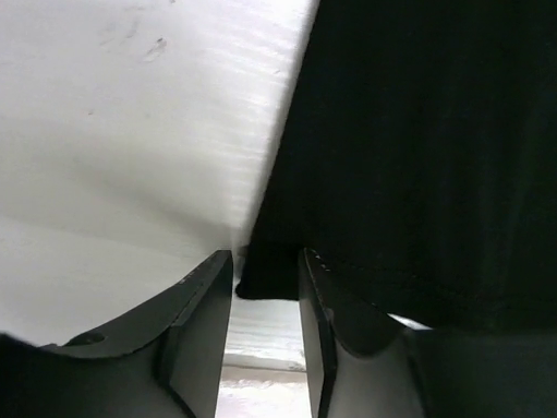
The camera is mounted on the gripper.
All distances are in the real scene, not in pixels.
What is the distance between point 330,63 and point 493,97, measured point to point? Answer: 57 mm
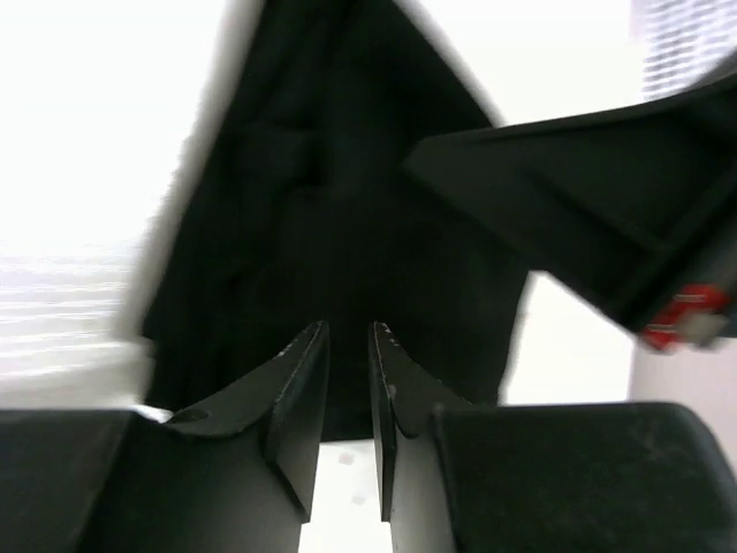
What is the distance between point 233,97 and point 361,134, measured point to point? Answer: 59 mm
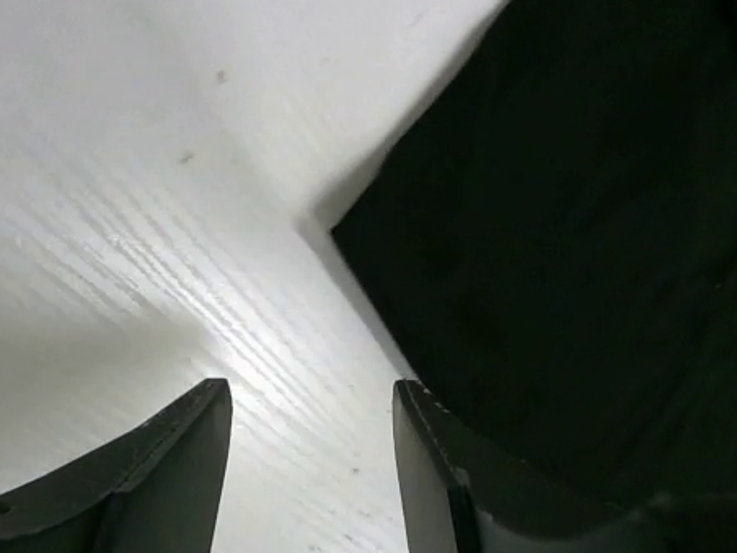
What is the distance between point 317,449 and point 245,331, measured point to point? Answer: 49 mm
